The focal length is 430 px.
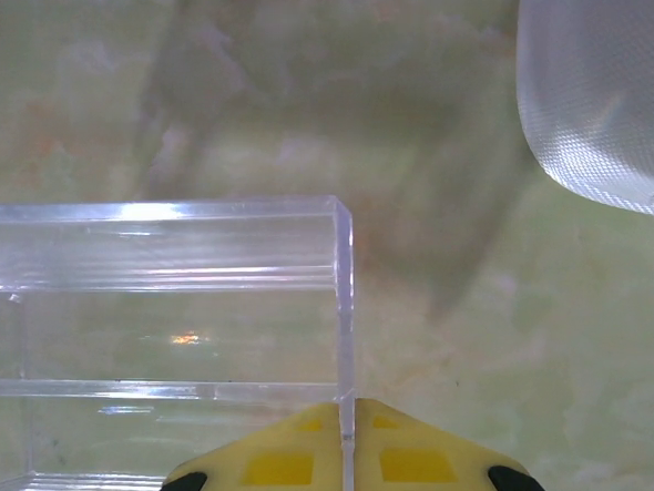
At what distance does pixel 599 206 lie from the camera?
0.13 metres

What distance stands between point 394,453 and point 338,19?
12.8 centimetres

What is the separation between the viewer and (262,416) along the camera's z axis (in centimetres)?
14.9

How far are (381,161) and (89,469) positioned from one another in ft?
0.50

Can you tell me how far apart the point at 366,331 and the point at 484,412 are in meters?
0.05

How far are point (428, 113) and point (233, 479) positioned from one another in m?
0.12

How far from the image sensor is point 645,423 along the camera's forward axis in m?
0.14

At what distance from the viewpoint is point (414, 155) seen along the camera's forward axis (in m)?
0.14

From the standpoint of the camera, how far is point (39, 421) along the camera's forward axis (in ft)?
0.52

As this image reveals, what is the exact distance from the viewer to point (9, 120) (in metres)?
0.15

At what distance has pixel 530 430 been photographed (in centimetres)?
13.9

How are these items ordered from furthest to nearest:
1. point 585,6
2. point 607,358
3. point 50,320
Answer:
point 50,320 → point 607,358 → point 585,6

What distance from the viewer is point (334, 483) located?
60 mm

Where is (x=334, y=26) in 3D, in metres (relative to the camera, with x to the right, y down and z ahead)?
(0.002, -0.071, 0.140)

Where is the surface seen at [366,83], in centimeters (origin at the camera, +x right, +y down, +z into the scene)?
(1.3, -5.2, 14.0)

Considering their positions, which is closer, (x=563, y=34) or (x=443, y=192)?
(x=563, y=34)

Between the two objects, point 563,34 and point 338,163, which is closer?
point 563,34

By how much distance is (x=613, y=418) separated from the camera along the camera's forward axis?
136mm

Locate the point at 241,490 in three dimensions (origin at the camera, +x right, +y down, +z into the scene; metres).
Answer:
(-0.012, 0.034, 0.059)

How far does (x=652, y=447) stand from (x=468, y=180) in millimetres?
106

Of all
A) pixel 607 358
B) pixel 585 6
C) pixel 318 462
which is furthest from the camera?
pixel 607 358

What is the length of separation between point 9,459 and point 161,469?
0.195 ft

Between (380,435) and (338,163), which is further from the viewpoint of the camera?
(338,163)
